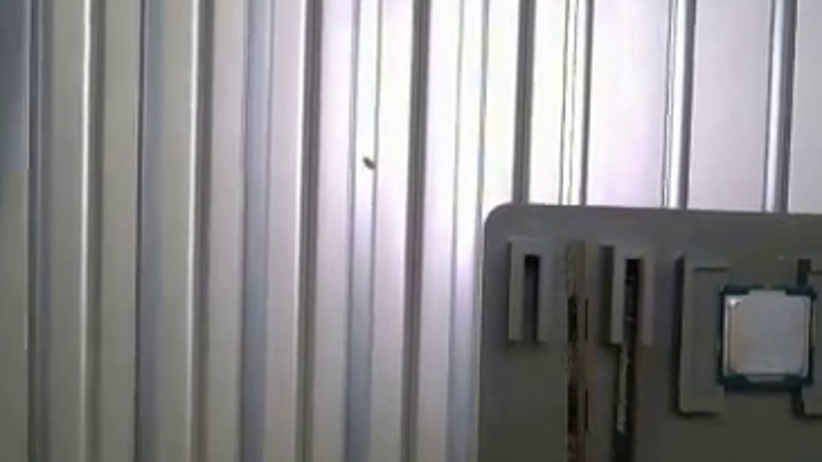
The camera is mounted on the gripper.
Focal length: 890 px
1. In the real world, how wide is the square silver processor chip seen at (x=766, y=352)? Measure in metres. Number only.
0.034
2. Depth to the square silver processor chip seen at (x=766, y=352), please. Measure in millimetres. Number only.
325
